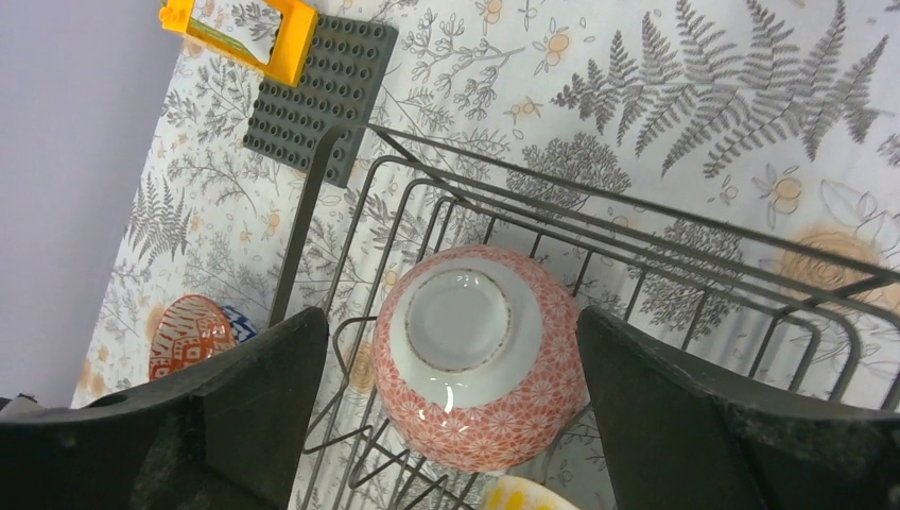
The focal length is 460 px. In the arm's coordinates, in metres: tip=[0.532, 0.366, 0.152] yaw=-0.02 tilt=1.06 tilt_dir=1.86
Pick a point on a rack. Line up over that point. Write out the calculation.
Rack: pixel (776, 307)
Spot straight below the gripper: (507, 314)
Gap right in the picture ≈ 0.102 m
Gap up in the picture ≈ 0.002 m
Picture right, in the arm's axes = (cos(yaw), sin(yaw)) = (cos(-0.02), sin(-0.02)) = (1.000, -0.020)
Picture up, in the arm's axes = (-sin(yaw), cos(yaw)) = (0.020, 1.000)
Move = gap right · picture right + gap up · picture up = 0.102 · (1.000, -0.020) + 0.002 · (0.020, 1.000) = (0.102, 0.000) m
Target = tip + move = (0.532, 0.366) + (0.102, 0.000) = (0.634, 0.366) m
Length of the move = √(0.102² + 0.000²) = 0.102 m
Lined up before the move (within 0.02 m)? 0.102 ≥ 0.02, so no
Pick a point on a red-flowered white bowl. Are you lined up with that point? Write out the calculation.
Red-flowered white bowl: pixel (479, 377)
Spot straight below the gripper: (507, 314)
Gap right in the picture ≈ -0.011 m
Gap up in the picture ≈ -0.025 m
Picture right, in the arm's axes = (cos(yaw), sin(yaw)) = (cos(-0.02), sin(-0.02)) = (1.000, -0.020)
Picture up, in the arm's axes = (-sin(yaw), cos(yaw)) = (0.020, 1.000)
Move = gap right · picture right + gap up · picture up = -0.011 · (1.000, -0.020) + (-0.025) · (0.020, 1.000) = (-0.011, -0.025) m
Target = tip + move = (0.532, 0.366) + (-0.011, -0.025) = (0.521, 0.341) m
Length of the move = √((-0.011)² + (-0.025)²) = 0.027 m
Lined up (within 0.02 m)? 0.027 ≥ 0.02, so no
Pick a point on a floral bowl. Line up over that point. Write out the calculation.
Floral bowl: pixel (195, 335)
Spot straight below the gripper: (507, 314)
Gap right in the picture ≈ -0.324 m
Gap up in the picture ≈ -0.018 m
Picture right, in the arm's axes = (cos(yaw), sin(yaw)) = (cos(-0.02), sin(-0.02)) = (1.000, -0.020)
Picture up, in the arm's axes = (-sin(yaw), cos(yaw)) = (0.020, 1.000)
Move = gap right · picture right + gap up · picture up = -0.324 · (1.000, -0.020) + (-0.018) · (0.020, 1.000) = (-0.324, -0.012) m
Target = tip + move = (0.532, 0.366) + (-0.324, -0.012) = (0.208, 0.354) m
Length of the move = √((-0.324)² + (-0.012)²) = 0.324 m
Lined up before the move (within 0.02 m)? 0.324 ≥ 0.02, so no
